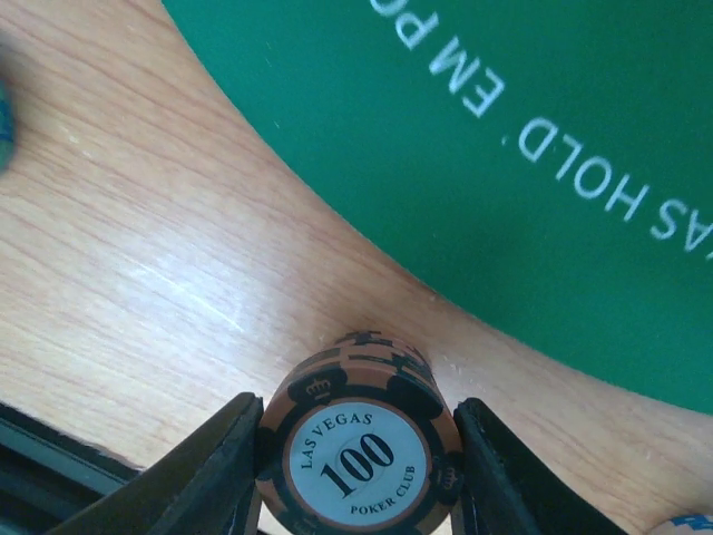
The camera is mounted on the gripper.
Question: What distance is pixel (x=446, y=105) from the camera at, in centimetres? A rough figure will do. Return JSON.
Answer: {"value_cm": 11}

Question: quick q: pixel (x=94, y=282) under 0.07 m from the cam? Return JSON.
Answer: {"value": false}

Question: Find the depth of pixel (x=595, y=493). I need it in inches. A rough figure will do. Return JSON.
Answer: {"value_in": 5}

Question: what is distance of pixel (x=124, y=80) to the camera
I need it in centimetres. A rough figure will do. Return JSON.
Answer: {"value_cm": 12}

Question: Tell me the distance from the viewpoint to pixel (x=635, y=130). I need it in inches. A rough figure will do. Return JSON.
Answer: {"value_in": 4}

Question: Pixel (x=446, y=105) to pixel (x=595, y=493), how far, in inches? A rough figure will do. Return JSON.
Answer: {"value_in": 5}

